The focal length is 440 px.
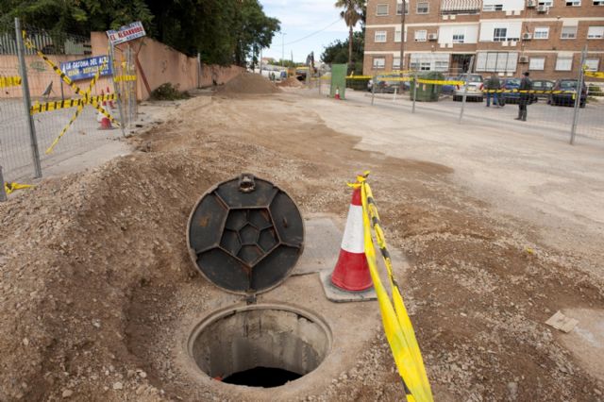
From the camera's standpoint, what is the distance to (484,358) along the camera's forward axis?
2.99 meters

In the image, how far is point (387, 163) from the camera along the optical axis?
859cm

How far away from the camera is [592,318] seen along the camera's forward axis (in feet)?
11.6

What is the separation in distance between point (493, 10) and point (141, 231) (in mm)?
46816

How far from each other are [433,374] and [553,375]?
80 cm

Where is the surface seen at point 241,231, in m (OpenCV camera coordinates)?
(-0.55, 0.28, 3.93)

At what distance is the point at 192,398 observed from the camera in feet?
8.67

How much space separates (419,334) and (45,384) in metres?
2.43

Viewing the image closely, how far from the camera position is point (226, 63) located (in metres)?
35.9

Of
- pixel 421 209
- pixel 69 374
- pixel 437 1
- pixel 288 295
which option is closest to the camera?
pixel 69 374

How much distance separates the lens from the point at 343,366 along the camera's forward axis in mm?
2938

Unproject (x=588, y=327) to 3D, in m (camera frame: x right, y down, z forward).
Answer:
(2.23, 0.99, 3.41)

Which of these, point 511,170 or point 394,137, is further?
point 394,137

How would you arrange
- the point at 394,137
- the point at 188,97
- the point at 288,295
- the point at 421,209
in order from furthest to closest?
the point at 188,97 > the point at 394,137 > the point at 421,209 > the point at 288,295

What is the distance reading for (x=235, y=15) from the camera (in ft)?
86.9

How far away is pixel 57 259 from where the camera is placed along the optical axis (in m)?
3.19

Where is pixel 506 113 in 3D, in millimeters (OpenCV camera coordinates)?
(9539, -4075, 20406)

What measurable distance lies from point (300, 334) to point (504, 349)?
61.6 inches

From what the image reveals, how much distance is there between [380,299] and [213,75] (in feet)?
127

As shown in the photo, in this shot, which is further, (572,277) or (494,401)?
(572,277)

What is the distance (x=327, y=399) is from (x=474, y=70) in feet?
155

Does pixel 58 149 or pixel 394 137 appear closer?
pixel 58 149

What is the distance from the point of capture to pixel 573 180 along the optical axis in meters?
7.89
